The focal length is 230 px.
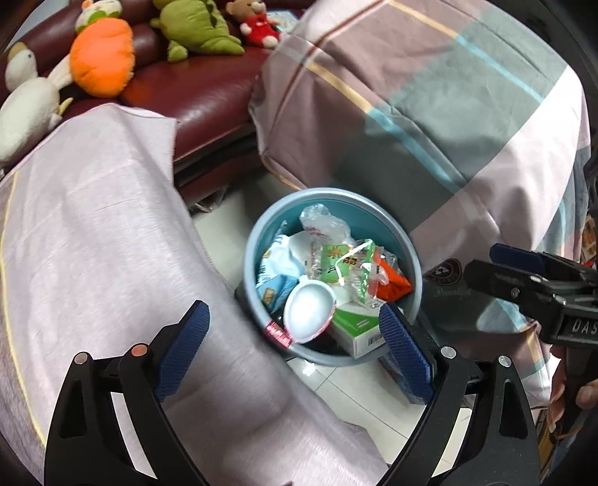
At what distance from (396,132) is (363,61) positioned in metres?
0.125

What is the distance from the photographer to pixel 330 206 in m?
0.337

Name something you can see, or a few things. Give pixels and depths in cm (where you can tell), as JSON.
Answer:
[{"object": "green-and-white box", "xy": [359, 329], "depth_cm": 21.7}, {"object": "blue trash bin", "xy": [380, 227], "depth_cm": 32.9}, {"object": "white bowl", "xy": [308, 311], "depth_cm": 24.9}, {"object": "orange wrapper", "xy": [392, 284], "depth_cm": 28.9}, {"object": "pink cloth", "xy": [93, 243]}, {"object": "plaid blanket", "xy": [429, 105], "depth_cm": 21.0}]

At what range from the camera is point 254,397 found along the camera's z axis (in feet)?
0.447

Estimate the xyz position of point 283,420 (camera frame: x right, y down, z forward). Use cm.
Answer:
(-0.7, 13.1, 13.2)

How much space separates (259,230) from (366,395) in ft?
2.038

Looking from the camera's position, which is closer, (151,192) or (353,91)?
(151,192)

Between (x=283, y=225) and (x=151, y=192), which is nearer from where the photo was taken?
(x=151, y=192)

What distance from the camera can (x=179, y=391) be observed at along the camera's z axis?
0.125 m

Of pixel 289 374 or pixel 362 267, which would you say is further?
pixel 362 267

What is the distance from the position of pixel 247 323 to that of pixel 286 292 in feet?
0.206

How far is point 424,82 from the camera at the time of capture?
214 mm

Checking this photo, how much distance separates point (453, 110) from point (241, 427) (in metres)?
0.380

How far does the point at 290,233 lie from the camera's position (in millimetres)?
327

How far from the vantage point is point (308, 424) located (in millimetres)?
139

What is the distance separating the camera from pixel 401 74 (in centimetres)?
22.8

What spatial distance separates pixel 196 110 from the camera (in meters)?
0.422

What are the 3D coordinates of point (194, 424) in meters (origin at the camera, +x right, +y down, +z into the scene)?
(-0.071, 0.131, 0.115)
